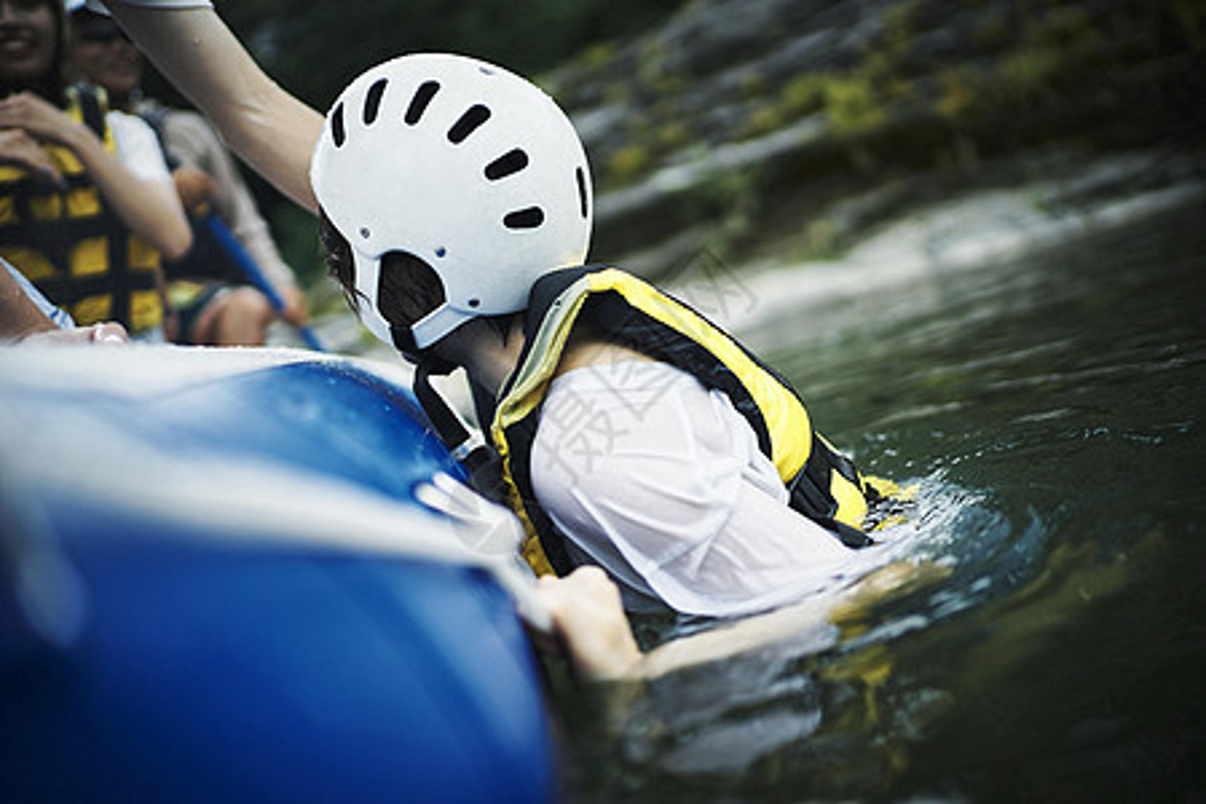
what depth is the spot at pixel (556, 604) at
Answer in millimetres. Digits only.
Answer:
1145
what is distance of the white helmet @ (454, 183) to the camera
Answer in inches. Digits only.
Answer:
51.4
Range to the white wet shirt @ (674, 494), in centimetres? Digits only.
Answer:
116.8
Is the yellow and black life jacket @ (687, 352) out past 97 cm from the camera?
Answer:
yes
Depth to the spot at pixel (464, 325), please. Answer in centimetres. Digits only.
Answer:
138.1
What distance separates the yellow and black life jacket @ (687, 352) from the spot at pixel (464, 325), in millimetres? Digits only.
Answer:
244
